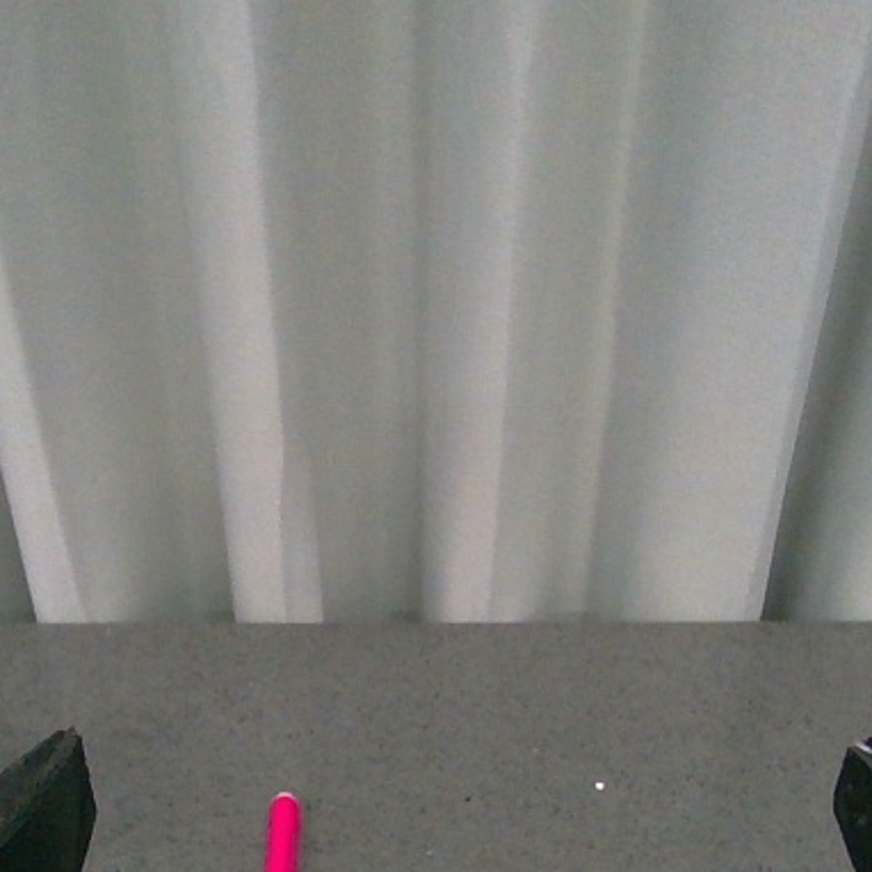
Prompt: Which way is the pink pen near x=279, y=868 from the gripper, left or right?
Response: Left.

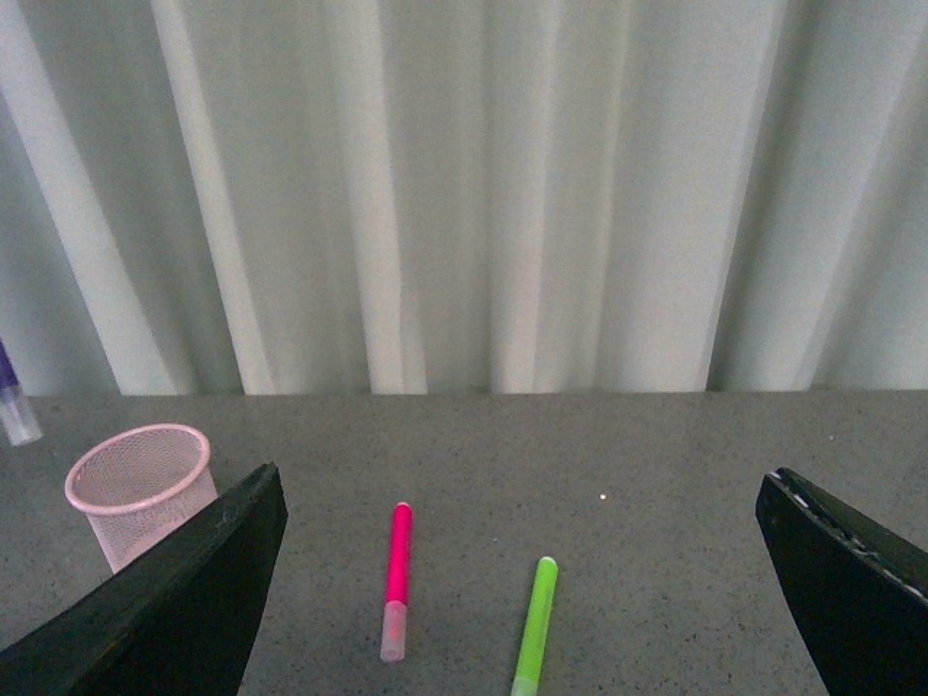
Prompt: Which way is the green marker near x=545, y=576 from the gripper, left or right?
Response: Right.

